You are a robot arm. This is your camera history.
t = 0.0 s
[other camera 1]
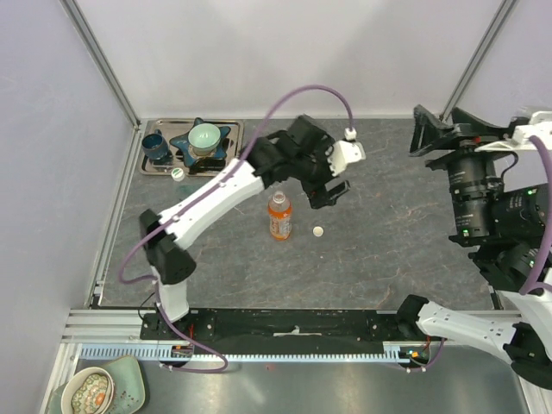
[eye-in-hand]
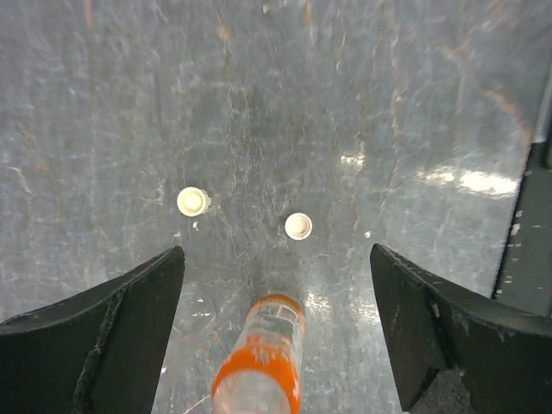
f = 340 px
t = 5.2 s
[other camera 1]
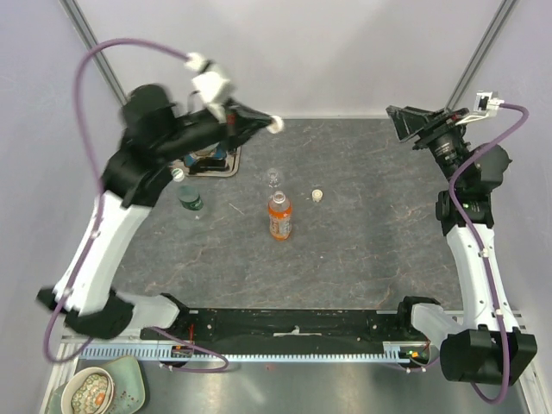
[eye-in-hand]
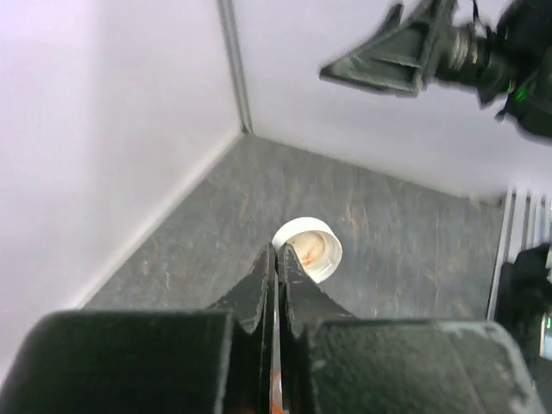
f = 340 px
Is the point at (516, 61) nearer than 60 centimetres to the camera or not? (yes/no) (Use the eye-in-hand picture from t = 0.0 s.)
Yes.
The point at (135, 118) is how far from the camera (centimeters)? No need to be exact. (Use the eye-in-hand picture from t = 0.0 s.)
41 centimetres.
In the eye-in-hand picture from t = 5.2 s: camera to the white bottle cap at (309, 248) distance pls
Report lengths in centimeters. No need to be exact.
15 centimetres.
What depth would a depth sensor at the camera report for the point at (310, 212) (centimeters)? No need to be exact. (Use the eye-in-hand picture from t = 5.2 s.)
80 centimetres.
